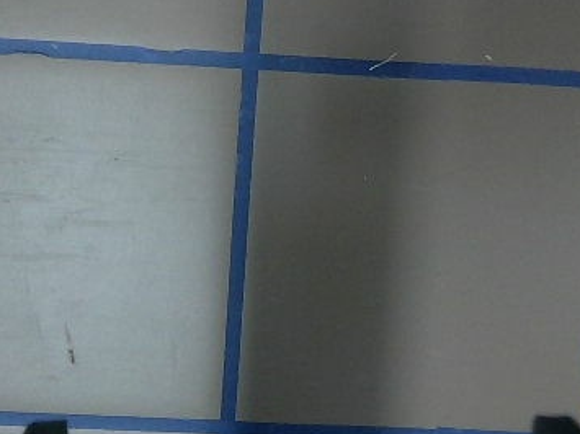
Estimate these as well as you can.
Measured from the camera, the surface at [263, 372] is 49.9 cm away.
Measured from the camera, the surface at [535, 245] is 49.4 cm away.
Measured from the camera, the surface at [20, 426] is 49.4 cm away.
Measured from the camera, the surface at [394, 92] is 46.3 cm away.
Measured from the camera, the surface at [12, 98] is 44.4 cm away.
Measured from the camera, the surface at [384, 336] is 50.0 cm away.
